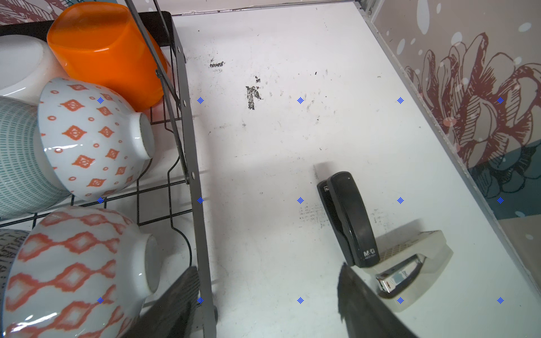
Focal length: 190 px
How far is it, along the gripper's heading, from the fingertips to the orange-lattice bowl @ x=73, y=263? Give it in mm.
21
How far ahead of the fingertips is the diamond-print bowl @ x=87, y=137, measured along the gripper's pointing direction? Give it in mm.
91
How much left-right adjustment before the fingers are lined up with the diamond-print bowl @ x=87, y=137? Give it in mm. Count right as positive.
-149
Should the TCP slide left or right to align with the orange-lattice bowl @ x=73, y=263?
left
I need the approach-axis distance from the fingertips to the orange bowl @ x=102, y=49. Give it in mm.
175
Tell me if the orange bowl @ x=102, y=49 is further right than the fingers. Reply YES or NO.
NO
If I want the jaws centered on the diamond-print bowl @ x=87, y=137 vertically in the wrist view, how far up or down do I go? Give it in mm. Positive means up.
36
